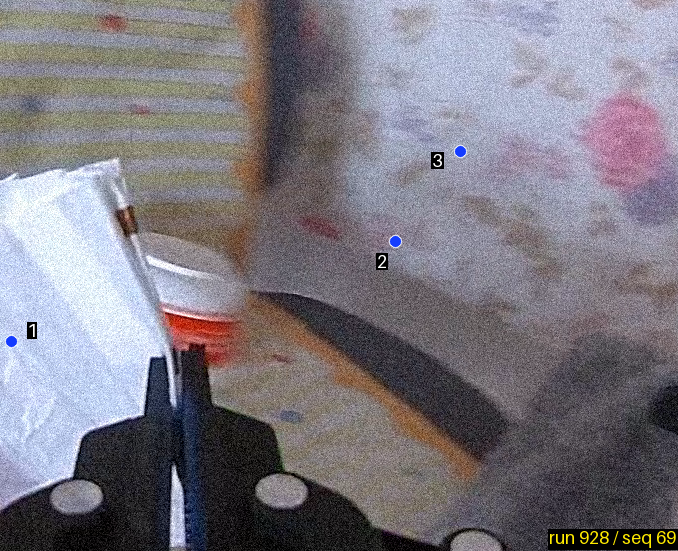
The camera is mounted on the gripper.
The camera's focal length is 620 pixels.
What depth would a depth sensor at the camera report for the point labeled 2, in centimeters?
86.5 cm

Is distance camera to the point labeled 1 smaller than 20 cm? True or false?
true

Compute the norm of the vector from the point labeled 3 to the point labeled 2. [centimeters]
15.8 cm

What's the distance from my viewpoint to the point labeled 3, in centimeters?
78.4 cm

